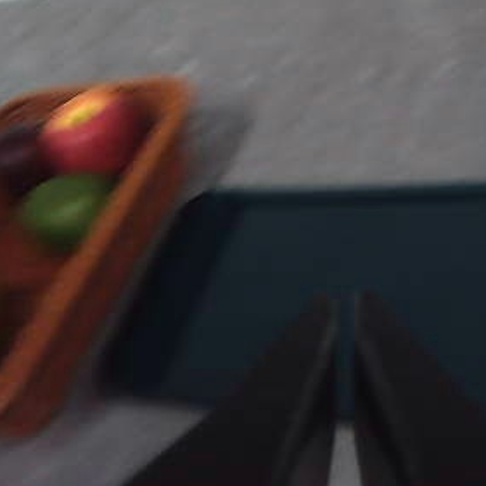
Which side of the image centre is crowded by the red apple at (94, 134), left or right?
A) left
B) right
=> A
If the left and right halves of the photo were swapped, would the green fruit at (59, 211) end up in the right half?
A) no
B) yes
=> B
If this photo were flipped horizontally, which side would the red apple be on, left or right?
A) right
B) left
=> A
